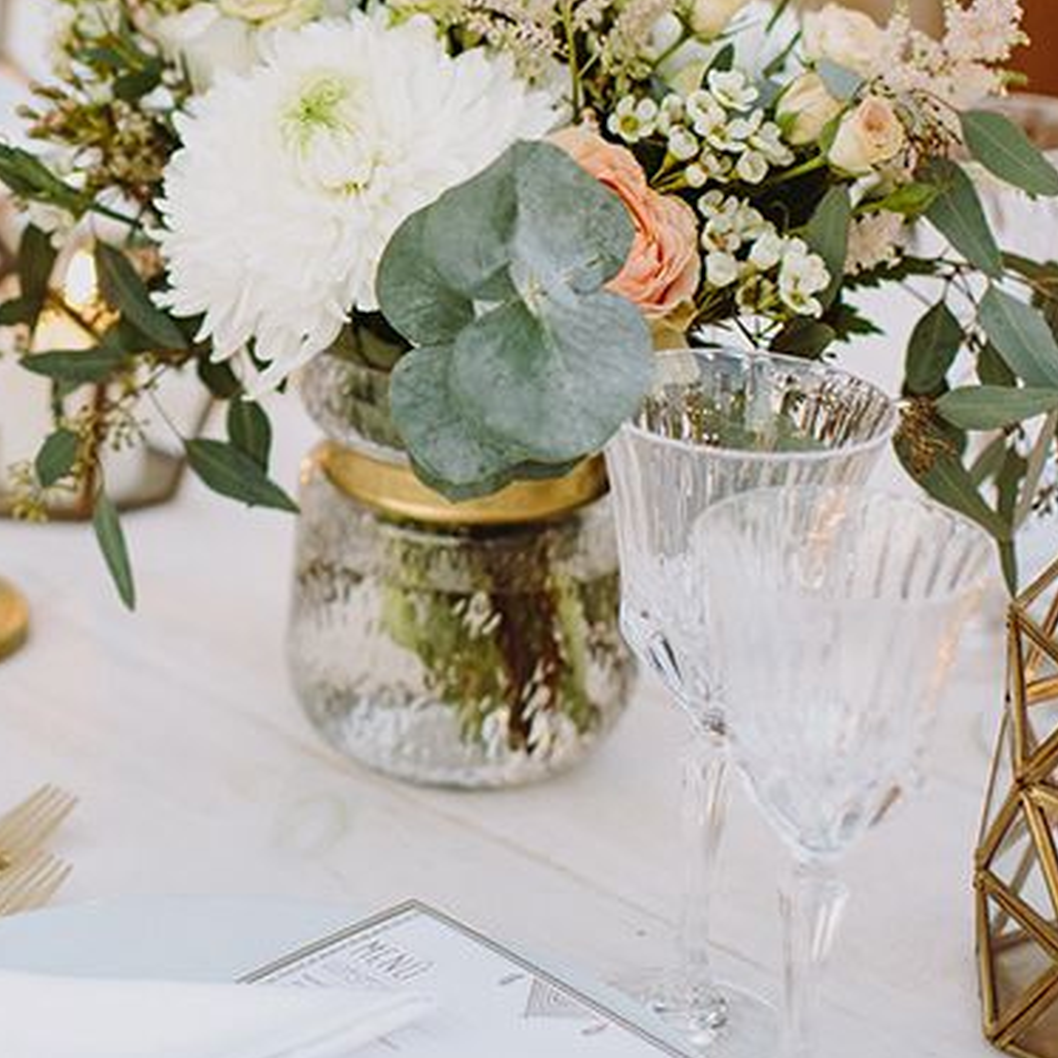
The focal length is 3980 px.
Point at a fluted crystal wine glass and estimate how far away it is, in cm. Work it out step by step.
Location: (665, 605)
Edge pixels: (687, 1036), (738, 350)
Apparent size = √((738 - 687)² + (1036 - 350)²) = 688 px
Actual size ≈ 19.4 cm
Distance from the camera = focal length × actual size / apparent size = 3980 × 19.4 / 688 = 112.2 cm
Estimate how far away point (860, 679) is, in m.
1.03
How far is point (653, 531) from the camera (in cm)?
110.6
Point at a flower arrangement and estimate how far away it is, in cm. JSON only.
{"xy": [537, 148], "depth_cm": 109.7}
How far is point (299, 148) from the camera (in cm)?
113.7
